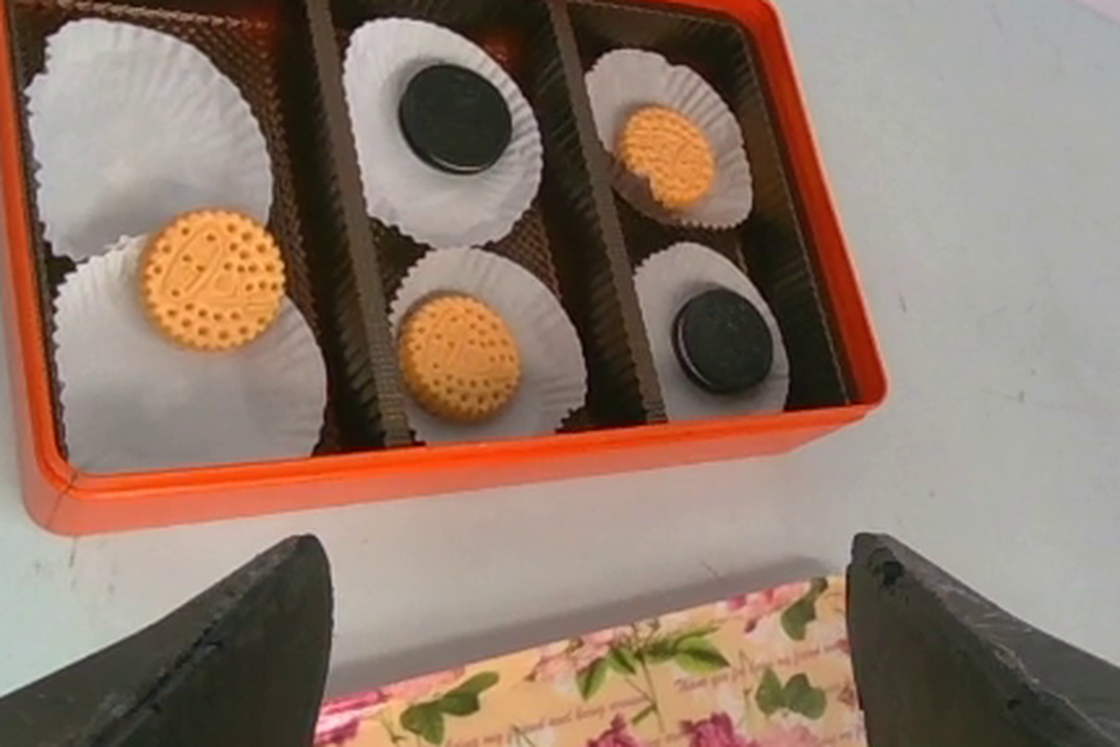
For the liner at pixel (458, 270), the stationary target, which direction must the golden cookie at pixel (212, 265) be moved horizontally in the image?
Right.
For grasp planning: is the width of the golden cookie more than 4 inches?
No.
